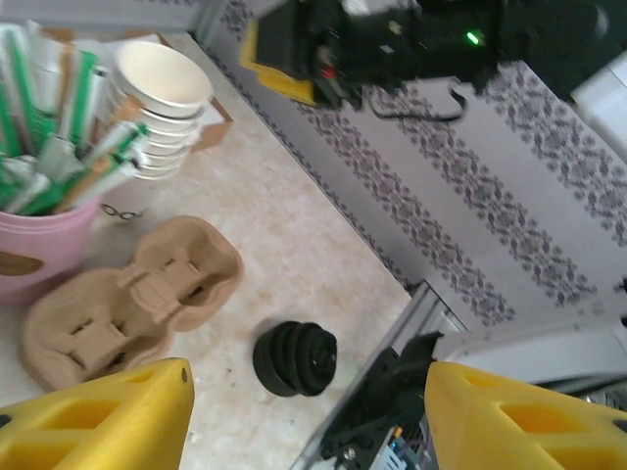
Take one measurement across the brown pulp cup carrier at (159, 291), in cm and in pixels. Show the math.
Actual size ≈ 21.5 cm
Edges: (30, 370), (233, 246)
Apparent size = √((233 - 30)² + (370 - 246)²) = 238 px
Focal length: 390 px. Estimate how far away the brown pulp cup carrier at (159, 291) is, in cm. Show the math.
Distance from the camera = focal length · actual size / apparent size = 390 · 21.5 / 238 = 35.2 cm
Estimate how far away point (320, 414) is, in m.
0.50
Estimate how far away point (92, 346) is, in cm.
34.9
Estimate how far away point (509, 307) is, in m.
0.71
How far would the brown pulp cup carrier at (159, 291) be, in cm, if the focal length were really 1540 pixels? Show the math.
Distance from the camera = focal length · actual size / apparent size = 1540 · 21.5 / 238 = 139.1 cm
